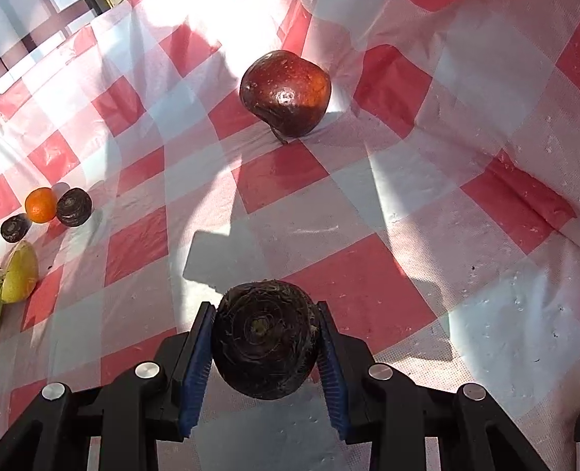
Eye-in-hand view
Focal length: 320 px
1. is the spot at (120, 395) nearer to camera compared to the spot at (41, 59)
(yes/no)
yes
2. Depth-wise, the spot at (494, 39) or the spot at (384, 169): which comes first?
the spot at (494, 39)
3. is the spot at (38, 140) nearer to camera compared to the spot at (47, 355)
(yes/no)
no
